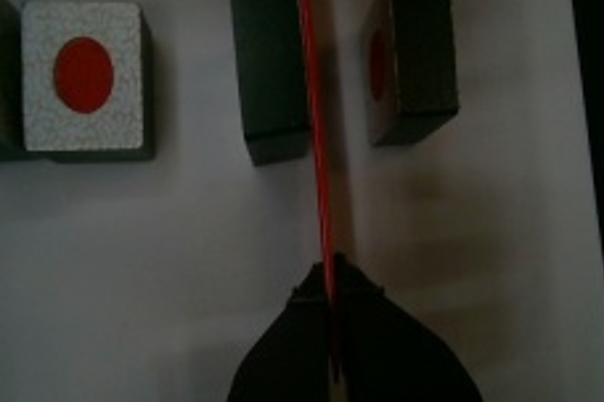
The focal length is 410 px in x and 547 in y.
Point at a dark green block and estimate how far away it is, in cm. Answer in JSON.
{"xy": [266, 19], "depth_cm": 10.5}
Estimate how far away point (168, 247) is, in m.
0.135
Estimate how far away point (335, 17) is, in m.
0.144
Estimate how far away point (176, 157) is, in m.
0.135
